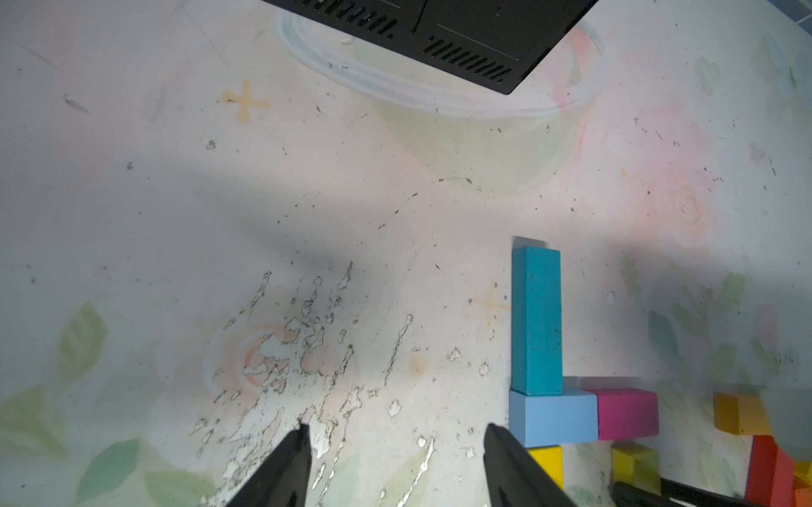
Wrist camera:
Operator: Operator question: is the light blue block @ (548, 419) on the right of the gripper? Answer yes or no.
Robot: Yes.
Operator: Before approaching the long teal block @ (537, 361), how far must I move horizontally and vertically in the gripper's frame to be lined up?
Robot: 8.6 centimetres right / 4.3 centimetres down.
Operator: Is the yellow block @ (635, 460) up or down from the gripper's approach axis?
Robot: Down.
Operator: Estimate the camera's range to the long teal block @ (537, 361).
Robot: Around 17.8 centimetres.
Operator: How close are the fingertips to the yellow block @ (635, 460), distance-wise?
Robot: Around 20.2 centimetres.
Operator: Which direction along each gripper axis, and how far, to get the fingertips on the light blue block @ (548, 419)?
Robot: 9.2 centimetres right / 7.0 centimetres down / 5.3 centimetres forward.
